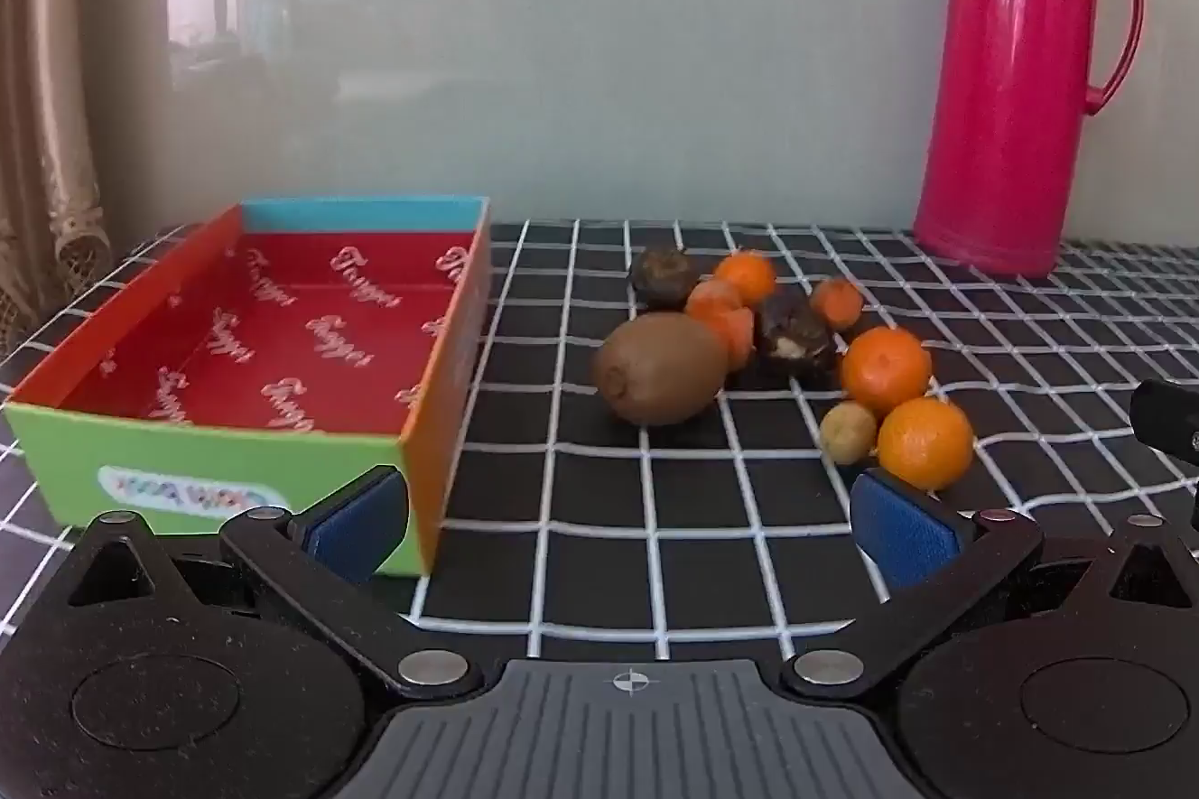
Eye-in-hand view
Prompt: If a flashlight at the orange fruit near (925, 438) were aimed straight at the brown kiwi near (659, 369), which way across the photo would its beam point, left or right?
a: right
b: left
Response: b

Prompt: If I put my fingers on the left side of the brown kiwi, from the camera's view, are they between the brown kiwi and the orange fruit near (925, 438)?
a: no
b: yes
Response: a

